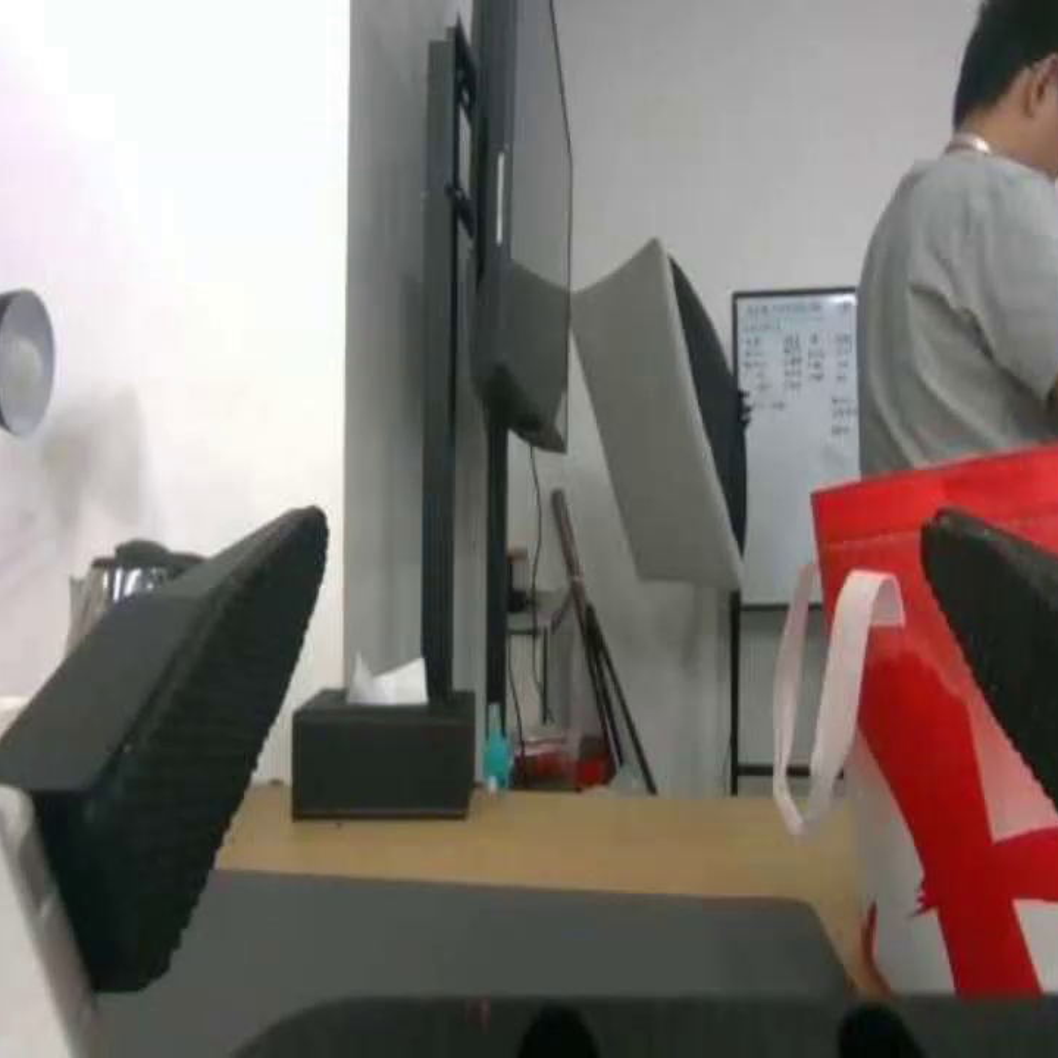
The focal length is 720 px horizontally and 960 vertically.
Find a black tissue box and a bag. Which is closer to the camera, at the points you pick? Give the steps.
Black tissue box: at (368, 761), depth: about 81.8 cm
Bag: at (989, 901), depth: about 34.4 cm
Comparison: 34.4 < 81.8
Closer to the camera: bag
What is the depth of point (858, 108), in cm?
300.0
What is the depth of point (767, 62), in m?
3.063
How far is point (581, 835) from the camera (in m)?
0.804
